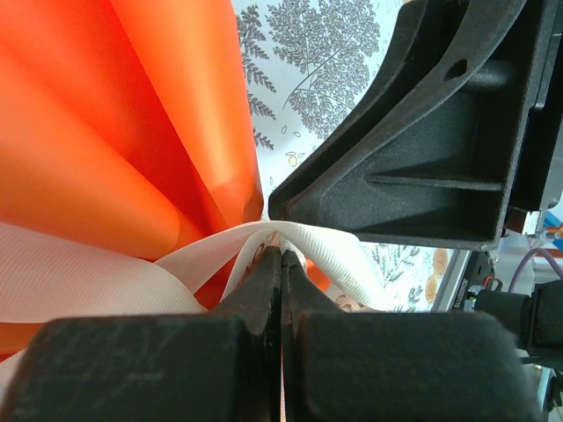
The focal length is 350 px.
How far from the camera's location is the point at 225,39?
0.104m

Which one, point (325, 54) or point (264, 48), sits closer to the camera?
point (264, 48)

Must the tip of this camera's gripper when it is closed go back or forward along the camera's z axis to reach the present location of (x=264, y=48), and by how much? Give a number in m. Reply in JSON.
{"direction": "forward", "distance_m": 0.069}

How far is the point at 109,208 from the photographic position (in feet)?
0.275

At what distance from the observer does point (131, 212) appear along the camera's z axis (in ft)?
0.293

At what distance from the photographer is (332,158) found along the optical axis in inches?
5.74

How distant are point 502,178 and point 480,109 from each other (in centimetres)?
2.6

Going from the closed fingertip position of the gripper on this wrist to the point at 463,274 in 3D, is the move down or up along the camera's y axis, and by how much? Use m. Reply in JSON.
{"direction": "down", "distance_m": 0.060}

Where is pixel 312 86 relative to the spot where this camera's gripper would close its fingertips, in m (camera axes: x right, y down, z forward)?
(0.024, -0.109, 0.100)

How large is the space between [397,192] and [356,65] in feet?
0.653

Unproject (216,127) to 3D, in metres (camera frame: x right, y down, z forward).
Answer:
(-0.019, -0.026, 0.107)

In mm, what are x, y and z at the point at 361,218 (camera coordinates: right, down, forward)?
(31, 3, 127)

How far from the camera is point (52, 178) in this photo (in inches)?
2.81

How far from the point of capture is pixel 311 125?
0.811ft

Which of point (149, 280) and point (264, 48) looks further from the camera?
point (264, 48)

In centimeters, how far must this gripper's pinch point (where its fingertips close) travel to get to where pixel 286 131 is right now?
10.8

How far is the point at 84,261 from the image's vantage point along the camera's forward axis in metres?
0.094

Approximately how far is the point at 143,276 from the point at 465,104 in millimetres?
123

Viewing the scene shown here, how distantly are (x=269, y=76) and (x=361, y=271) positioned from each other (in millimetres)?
154

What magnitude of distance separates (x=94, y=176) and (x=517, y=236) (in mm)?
736

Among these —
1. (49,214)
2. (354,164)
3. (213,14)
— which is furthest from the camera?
(354,164)

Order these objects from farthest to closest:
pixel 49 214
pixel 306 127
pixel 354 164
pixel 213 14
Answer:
pixel 306 127
pixel 354 164
pixel 213 14
pixel 49 214

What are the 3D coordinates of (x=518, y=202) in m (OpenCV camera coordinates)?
(0.092, -0.003, 0.131)

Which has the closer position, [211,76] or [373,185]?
[211,76]

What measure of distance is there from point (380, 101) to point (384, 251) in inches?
7.45

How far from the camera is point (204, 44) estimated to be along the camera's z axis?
9.7 cm

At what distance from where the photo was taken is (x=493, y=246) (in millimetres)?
126
